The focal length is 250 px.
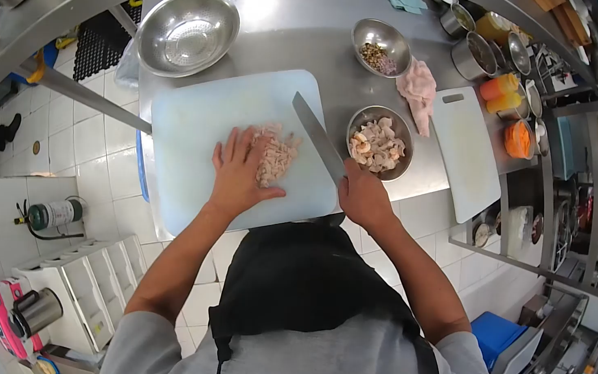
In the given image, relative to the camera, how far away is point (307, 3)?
56.69 inches

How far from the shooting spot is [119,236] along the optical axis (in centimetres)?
121.0

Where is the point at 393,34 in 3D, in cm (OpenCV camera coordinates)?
(25.9, -39.9, 53.8)

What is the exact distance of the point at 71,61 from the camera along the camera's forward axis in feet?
3.520

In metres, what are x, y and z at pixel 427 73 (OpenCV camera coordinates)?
(0.377, -0.321, 0.597)

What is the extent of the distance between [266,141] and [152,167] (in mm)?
266

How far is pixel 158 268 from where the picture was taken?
345 millimetres

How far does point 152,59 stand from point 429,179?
0.768 metres

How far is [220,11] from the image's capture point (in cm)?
45.6

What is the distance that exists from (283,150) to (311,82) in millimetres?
177

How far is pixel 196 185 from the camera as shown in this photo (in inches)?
19.59

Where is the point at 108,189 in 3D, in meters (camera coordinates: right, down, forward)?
(-1.147, 0.009, 1.194)

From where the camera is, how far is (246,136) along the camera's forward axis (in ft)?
1.638

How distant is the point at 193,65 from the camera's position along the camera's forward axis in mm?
491

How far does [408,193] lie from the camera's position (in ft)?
2.031
